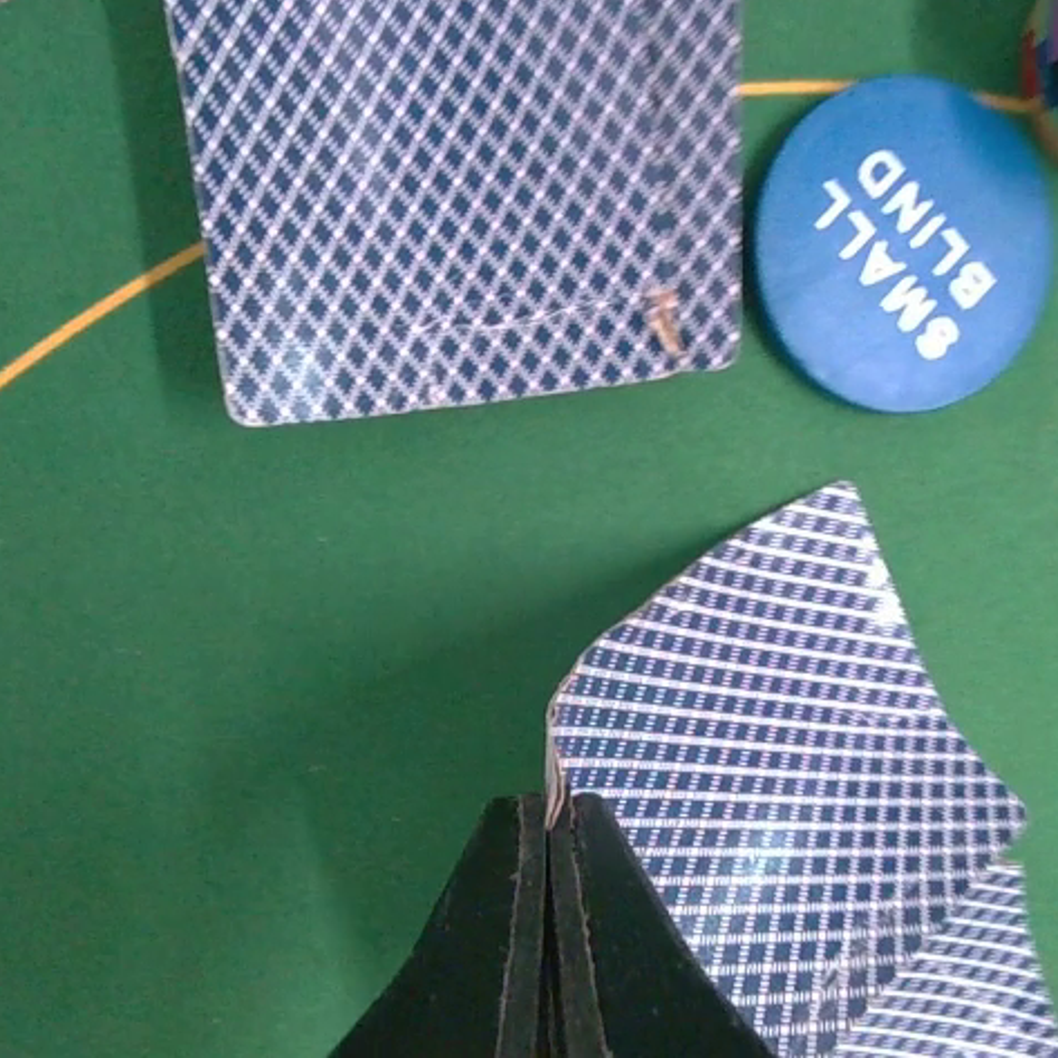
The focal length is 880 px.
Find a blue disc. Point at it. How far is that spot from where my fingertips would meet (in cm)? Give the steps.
Where the fingertips would meet: at (549, 848), depth ≈ 9.5 cm
Blue disc: at (904, 209), depth ≈ 12.8 cm
Forward = object depth − fingertip depth = 12.8 − 9.5 = 3.3 cm
Right of the fingertips ≈ 5.3 cm
Down from the fingertips ≈ -8.2 cm
Straight-line distance = √(forward² + right² + down²) = √(3.3² + 5.3² + (-8.2)²) = 10.3 cm
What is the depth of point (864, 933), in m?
0.134
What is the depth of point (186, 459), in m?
0.117
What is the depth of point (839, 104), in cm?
12.6
